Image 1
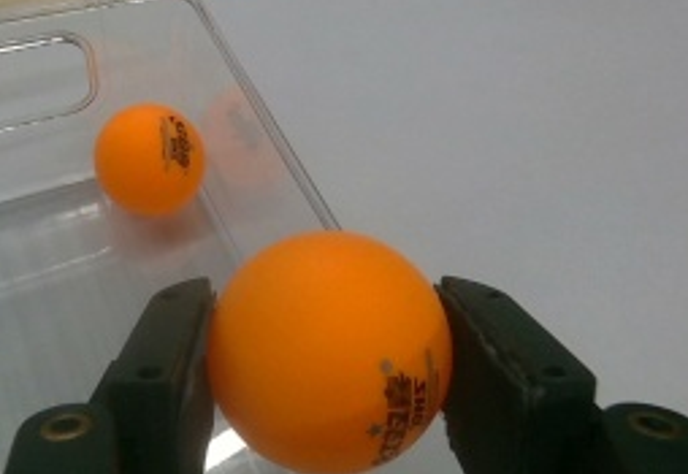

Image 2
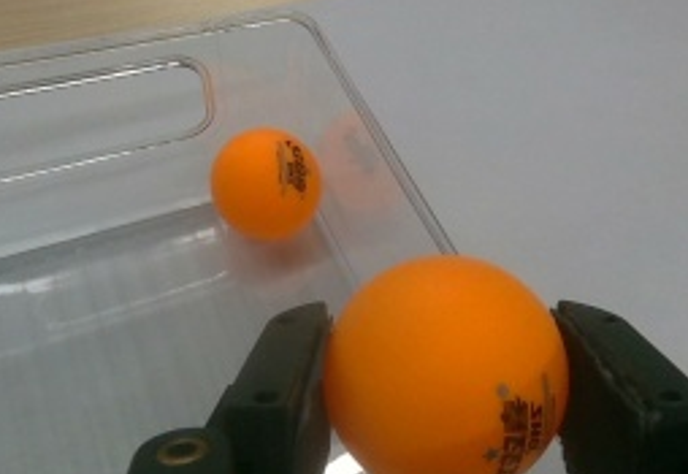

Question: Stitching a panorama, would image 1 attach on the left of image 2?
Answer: No.

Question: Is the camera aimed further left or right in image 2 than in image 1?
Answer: Left.

